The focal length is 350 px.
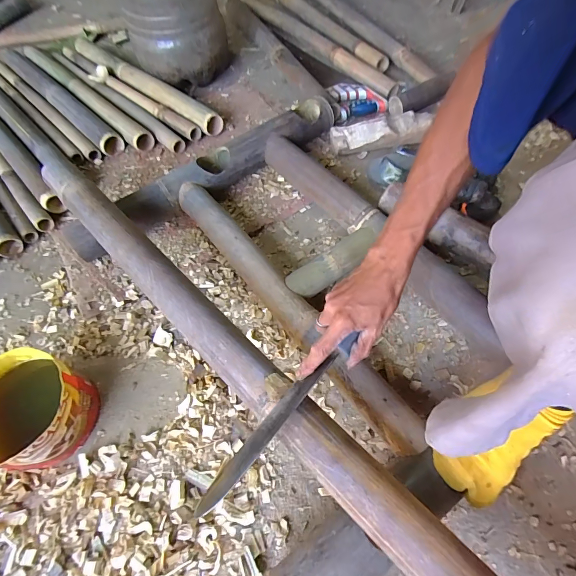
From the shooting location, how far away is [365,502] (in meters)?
0.348

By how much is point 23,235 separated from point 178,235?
12.06 inches

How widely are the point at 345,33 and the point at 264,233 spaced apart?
658 millimetres

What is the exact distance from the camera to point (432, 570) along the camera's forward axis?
0.317 m

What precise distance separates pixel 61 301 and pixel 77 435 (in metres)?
0.254

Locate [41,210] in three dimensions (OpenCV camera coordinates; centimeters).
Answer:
(-49.3, -15.4, 70.3)

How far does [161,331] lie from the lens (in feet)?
1.912

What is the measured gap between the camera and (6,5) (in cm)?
123.5

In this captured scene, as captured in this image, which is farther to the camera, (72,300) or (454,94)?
(72,300)

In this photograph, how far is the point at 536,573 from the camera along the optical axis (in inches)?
16.37

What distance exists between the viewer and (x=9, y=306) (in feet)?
2.090

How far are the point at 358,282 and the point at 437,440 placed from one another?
0.175 meters

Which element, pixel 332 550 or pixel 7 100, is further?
pixel 7 100

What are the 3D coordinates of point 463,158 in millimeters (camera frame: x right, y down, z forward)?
(170, -126, 342)

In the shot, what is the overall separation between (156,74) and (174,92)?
0.104 m

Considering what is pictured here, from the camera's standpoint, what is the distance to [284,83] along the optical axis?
906mm

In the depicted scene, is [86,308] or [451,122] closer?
[451,122]

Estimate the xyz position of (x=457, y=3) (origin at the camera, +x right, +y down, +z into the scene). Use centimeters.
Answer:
(45.0, -75.2, 93.2)

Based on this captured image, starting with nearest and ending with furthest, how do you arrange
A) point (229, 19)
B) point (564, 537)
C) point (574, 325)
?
point (574, 325), point (564, 537), point (229, 19)

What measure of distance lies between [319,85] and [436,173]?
0.597 m

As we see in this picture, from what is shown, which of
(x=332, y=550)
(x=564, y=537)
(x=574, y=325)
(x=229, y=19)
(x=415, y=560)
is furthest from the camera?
(x=229, y=19)

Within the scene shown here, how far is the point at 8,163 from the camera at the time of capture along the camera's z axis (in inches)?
30.80

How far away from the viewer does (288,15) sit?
3.374ft
